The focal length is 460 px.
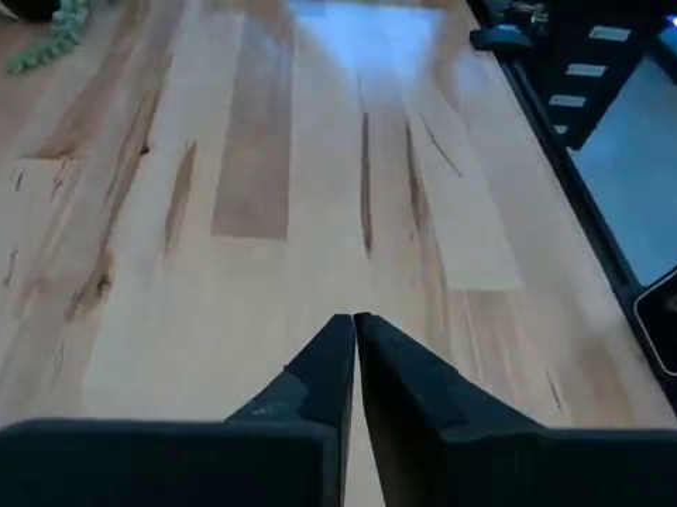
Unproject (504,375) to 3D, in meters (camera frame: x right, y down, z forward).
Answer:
(0.086, 0.063, 0.240)

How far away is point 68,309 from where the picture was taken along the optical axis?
22.9cm

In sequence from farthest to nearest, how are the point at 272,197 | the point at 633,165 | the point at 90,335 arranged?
the point at 633,165, the point at 272,197, the point at 90,335

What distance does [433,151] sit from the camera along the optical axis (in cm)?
35.6

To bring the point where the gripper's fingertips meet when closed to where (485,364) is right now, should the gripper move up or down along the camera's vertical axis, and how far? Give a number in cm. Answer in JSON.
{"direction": "down", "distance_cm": 3.8}

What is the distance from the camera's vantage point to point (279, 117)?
0.361m

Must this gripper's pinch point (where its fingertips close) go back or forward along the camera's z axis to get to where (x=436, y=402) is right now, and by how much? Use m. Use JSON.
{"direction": "back", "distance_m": 0.044}

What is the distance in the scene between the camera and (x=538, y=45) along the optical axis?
21.56 inches

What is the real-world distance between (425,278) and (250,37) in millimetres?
310

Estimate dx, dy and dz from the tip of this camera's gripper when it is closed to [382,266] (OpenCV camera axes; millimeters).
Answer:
(22, -12, 166)

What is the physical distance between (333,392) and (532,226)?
28.3 cm

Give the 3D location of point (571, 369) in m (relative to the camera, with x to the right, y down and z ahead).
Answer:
(0.124, 0.062, 0.247)

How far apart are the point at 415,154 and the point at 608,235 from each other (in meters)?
0.143

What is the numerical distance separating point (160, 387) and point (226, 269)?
7.6cm

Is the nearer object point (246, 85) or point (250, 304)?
point (250, 304)

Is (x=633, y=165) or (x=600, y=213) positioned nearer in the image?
(x=600, y=213)

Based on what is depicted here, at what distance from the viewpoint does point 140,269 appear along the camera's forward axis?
25.1cm

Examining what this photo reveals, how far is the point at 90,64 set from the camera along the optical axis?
377 mm

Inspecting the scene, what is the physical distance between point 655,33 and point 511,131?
30.8cm

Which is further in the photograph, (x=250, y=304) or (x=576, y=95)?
(x=576, y=95)

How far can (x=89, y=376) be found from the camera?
0.209m

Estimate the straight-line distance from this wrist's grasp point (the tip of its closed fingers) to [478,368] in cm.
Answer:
15.3

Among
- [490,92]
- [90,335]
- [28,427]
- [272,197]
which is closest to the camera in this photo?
[28,427]

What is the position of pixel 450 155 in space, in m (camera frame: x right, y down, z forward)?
(0.085, -0.075, 0.355)

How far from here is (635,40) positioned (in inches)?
21.53

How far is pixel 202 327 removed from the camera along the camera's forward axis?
9.20 inches

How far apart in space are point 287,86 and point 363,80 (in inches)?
2.76
